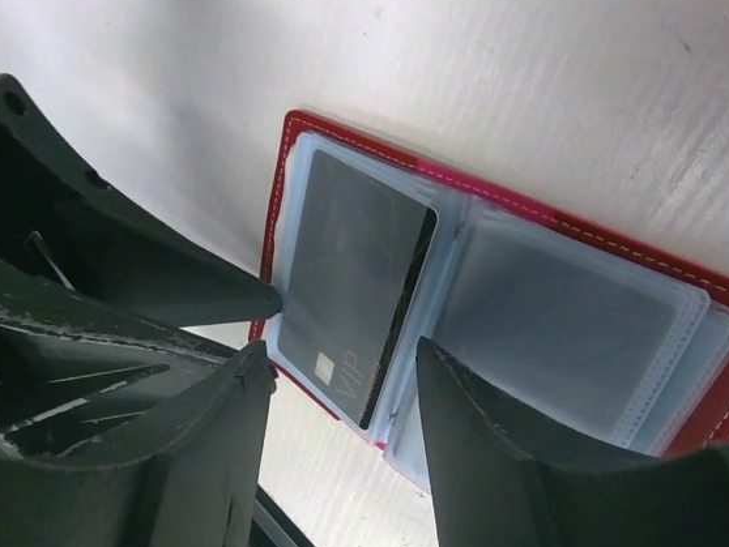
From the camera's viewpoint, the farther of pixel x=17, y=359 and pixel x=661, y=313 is pixel x=17, y=359.
